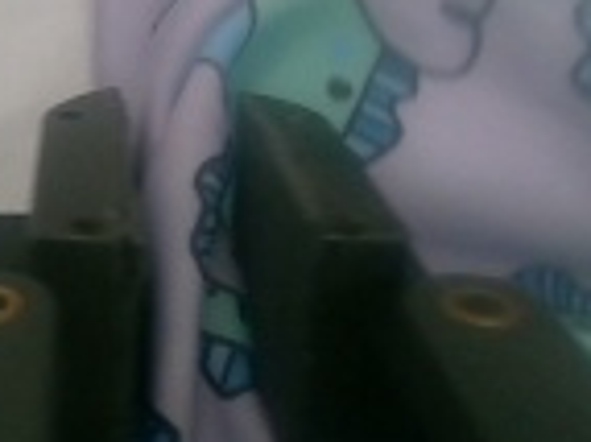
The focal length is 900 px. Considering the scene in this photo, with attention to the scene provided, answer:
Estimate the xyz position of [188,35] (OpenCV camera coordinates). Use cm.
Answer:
(-1.3, -2.2, 10.6)

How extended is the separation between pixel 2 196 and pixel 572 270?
67 mm

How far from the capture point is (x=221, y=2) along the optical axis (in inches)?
4.28

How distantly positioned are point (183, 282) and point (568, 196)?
48 mm

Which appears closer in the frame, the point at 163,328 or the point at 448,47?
the point at 163,328

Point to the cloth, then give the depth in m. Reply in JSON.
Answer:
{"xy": [539, 35], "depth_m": 0.125}

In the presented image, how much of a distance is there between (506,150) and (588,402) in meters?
0.050

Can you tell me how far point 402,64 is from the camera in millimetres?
119

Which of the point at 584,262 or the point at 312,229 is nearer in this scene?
the point at 312,229

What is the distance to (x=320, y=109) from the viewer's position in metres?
0.110

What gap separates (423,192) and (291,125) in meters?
0.019

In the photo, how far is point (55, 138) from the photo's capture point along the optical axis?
9.2 cm

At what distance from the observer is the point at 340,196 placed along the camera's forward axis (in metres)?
0.087

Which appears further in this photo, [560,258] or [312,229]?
[560,258]

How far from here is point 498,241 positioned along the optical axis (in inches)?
4.30

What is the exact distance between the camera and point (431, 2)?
125 mm

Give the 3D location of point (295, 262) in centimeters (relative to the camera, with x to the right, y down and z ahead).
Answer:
(0.0, 0.4, 8.5)

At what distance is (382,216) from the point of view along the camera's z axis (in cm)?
8.5
